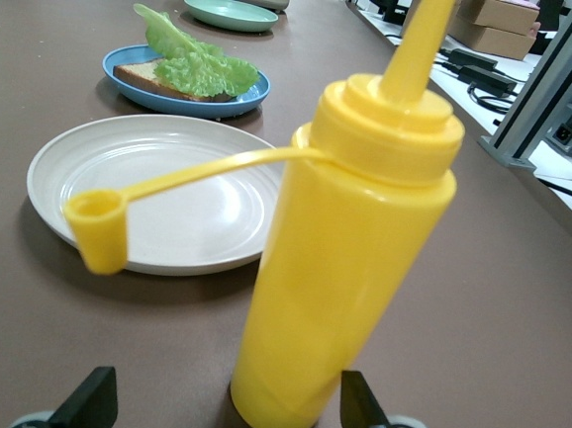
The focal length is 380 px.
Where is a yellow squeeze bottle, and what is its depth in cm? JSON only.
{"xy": [357, 213], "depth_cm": 9.4}
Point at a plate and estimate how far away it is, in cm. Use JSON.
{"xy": [206, 226], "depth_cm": 27.1}
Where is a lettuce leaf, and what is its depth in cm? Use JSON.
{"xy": [197, 68], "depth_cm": 42.7}
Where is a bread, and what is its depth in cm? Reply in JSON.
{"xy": [138, 74], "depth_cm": 42.4}
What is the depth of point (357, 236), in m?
0.098
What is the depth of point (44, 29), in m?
0.561
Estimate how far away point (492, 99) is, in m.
0.726
